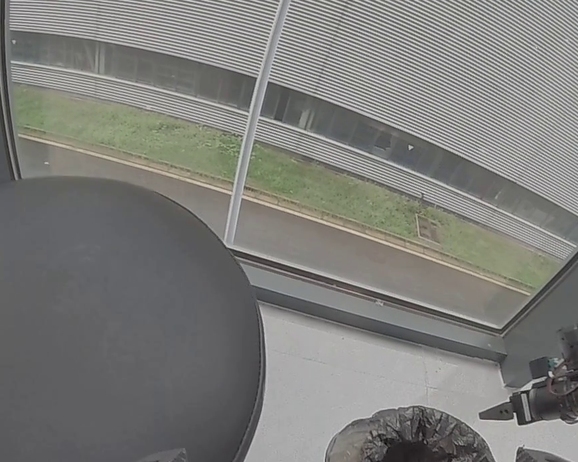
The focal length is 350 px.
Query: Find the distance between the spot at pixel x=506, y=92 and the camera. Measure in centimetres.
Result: 51.1 centimetres
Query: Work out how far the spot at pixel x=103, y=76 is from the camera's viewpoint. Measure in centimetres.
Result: 60.5 centimetres
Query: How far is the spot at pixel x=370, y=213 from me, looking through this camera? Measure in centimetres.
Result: 69.9 centimetres
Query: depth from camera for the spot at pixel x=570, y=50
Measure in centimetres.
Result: 43.9 centimetres
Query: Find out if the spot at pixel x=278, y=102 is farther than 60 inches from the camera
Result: Nope
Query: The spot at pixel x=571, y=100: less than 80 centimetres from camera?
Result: Yep
